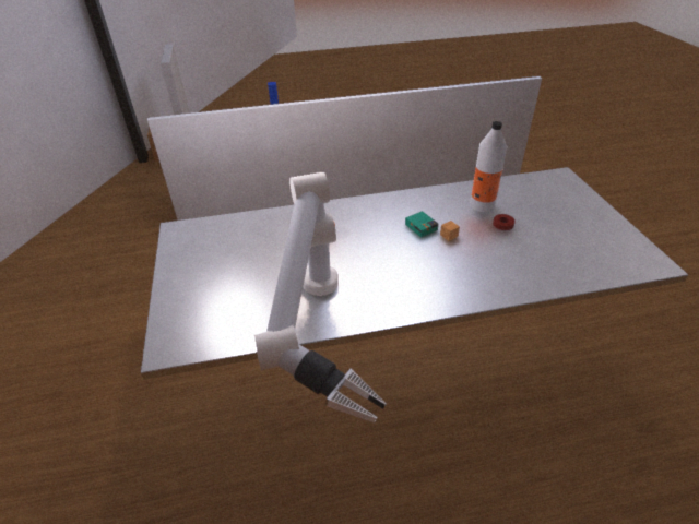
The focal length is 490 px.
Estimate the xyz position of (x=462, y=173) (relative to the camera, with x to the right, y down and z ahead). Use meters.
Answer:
(0.524, -0.412, 2.273)

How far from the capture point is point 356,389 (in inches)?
41.38

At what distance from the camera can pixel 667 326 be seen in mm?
2360

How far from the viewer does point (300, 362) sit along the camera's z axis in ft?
3.391

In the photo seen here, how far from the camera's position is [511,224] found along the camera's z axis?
5.375ft

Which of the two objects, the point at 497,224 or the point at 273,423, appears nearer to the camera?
the point at 497,224

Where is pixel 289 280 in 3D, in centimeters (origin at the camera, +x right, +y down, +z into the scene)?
(-13.8, 4.2, 113.6)

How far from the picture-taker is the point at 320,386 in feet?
3.359

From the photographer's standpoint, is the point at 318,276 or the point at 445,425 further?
the point at 445,425

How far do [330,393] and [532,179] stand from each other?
1.286 m

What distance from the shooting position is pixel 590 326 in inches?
93.34

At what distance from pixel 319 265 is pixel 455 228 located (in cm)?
49.4

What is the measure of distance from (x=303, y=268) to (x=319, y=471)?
3.399 ft

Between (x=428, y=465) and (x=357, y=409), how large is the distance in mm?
1008

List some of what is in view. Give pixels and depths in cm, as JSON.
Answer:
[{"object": "bottle", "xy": [488, 169], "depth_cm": 162.1}, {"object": "box", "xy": [422, 224], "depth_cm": 163.0}]

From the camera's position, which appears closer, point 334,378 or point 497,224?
point 334,378

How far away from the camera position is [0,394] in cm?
214.6

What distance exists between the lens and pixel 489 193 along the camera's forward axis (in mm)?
1679
